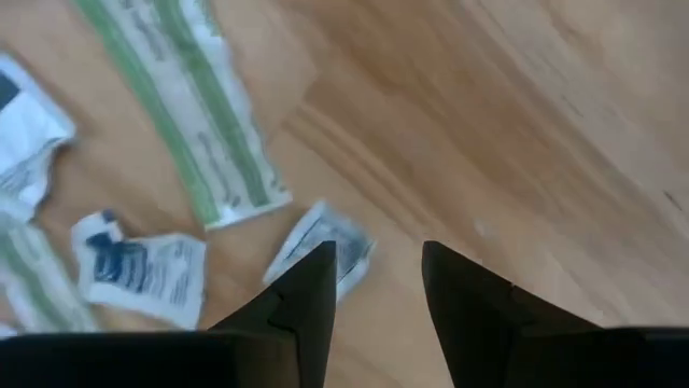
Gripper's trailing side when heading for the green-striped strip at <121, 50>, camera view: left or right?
Right.
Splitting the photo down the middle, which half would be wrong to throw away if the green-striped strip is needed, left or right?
Left.
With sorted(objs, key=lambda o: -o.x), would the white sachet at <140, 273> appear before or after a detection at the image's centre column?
After.
